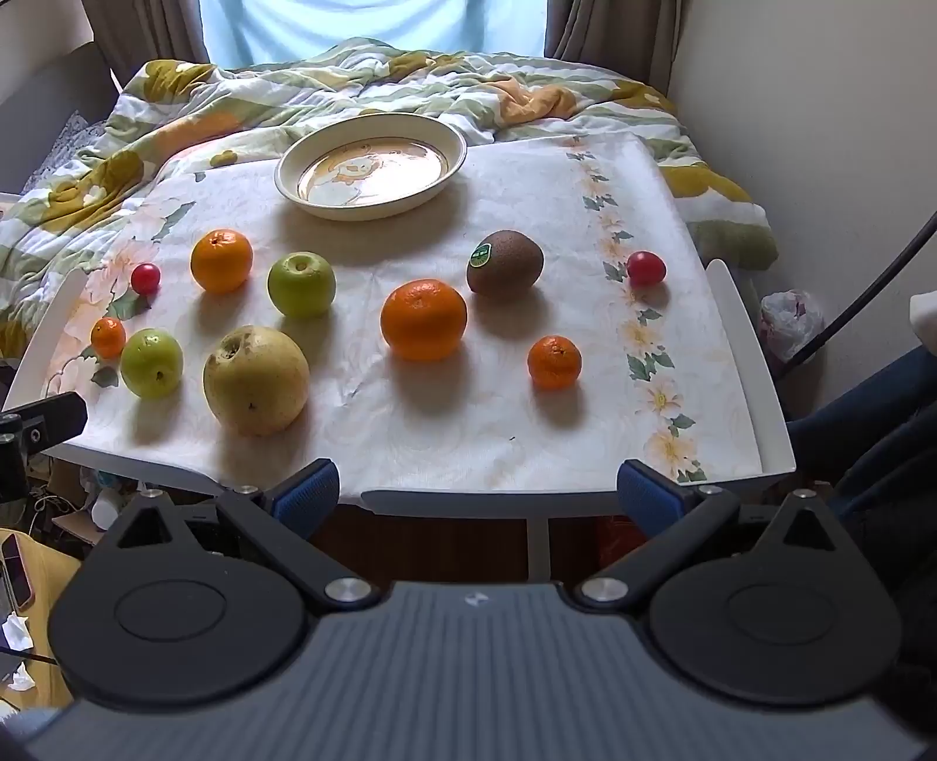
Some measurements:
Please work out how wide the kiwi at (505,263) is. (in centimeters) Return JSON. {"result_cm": 4.8}
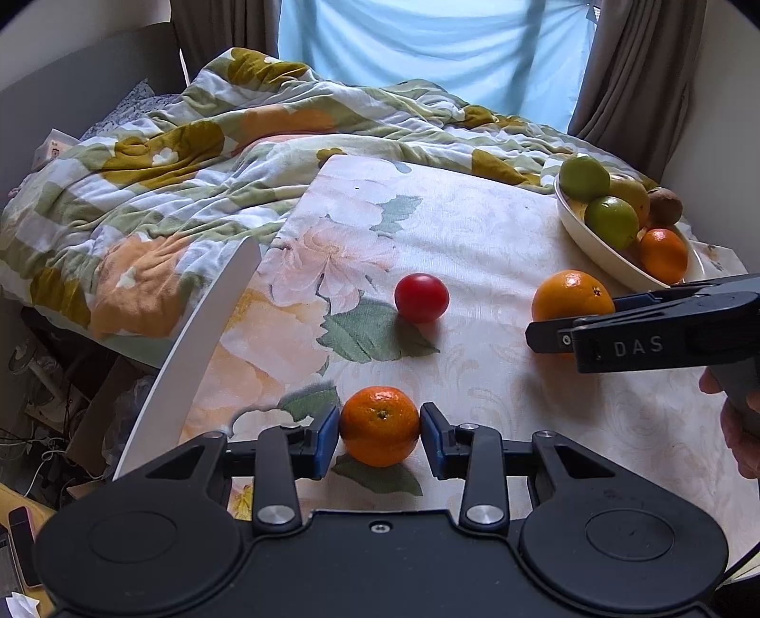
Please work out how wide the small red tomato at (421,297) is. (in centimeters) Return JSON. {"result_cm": 3.2}
